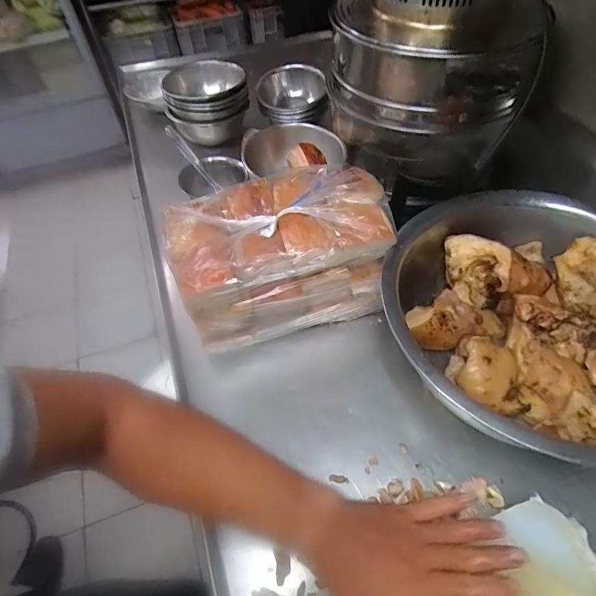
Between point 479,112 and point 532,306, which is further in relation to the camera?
point 479,112

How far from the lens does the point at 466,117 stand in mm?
613

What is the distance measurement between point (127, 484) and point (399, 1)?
0.673m

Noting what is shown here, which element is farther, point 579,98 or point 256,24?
point 256,24

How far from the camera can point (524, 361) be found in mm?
526

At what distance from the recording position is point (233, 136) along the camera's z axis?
90.4 cm

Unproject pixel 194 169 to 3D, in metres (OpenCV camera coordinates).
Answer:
(-0.188, -0.233, 0.734)

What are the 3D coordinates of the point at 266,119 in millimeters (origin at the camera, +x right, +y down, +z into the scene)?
(-70, -390, 884)

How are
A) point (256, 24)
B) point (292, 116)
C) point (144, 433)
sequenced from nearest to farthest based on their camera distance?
point (144, 433) < point (292, 116) < point (256, 24)

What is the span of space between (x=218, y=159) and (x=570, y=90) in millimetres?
578

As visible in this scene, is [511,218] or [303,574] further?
[511,218]

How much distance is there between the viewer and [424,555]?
0.360 m

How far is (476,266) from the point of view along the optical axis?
0.576m

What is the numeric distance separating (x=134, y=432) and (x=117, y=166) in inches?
83.26

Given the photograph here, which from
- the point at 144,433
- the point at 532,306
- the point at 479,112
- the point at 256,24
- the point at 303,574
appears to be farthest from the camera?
the point at 256,24

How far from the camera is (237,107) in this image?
2.713 feet

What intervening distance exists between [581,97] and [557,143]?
0.072 m

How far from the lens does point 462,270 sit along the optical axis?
585 mm

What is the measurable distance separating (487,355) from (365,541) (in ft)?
0.902

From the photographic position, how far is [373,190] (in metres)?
0.579

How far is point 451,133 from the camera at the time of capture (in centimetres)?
66.2

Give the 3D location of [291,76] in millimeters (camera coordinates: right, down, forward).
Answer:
(-14, -493, 900)

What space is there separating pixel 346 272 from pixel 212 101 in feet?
1.636
